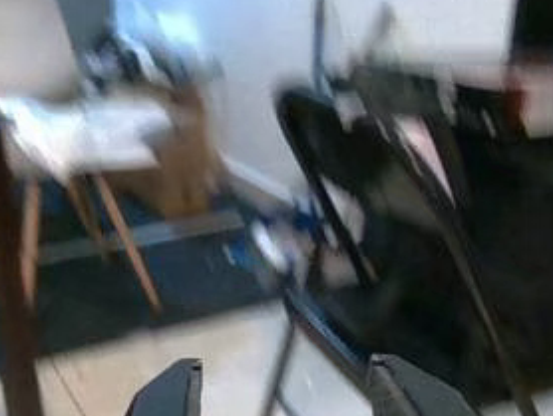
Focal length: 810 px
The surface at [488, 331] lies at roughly 94.8 cm from the camera.
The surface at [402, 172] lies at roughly 92.3 cm from the camera.
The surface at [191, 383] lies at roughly 11.2 cm from the camera.
